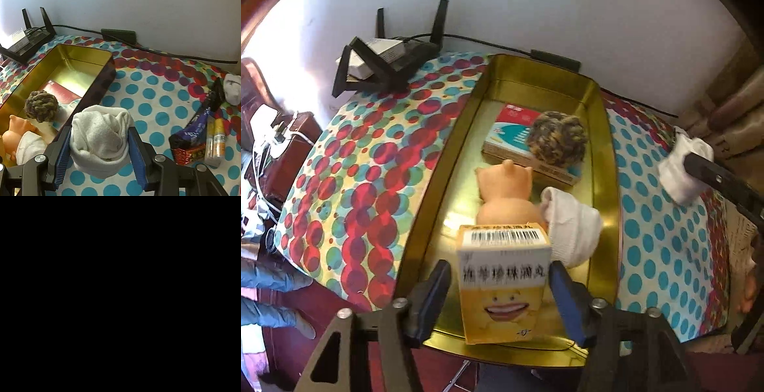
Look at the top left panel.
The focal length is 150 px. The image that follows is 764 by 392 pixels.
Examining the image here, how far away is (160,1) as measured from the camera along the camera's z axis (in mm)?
247

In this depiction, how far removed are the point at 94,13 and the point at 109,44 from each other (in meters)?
0.098

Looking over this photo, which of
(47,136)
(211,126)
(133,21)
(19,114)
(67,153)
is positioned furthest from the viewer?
(133,21)

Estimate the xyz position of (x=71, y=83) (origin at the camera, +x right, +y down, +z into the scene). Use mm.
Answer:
(-104, -31, 296)

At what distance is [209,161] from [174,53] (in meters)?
0.255

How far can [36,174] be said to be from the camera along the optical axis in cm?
5.9

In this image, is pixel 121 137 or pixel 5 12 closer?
pixel 121 137

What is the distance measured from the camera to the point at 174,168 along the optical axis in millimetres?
71

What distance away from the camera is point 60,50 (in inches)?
12.32

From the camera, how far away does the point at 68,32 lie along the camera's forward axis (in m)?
0.421

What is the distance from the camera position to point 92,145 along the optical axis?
0.099m

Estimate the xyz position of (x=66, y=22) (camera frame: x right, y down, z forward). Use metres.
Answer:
(-0.165, -0.242, 0.395)

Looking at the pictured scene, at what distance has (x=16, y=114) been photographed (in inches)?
9.99

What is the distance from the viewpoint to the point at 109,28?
361mm

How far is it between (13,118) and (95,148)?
18.9 centimetres

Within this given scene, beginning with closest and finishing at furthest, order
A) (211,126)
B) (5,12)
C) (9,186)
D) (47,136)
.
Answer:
1. (9,186)
2. (211,126)
3. (47,136)
4. (5,12)

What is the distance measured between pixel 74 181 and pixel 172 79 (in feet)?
0.820

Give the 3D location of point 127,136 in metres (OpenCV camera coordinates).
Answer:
(0.006, 0.030, 0.112)

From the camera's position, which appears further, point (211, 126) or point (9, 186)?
point (211, 126)

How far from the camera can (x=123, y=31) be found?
346 mm

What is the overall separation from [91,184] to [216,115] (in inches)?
9.20

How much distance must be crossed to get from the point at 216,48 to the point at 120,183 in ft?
1.052

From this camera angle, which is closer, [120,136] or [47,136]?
[120,136]
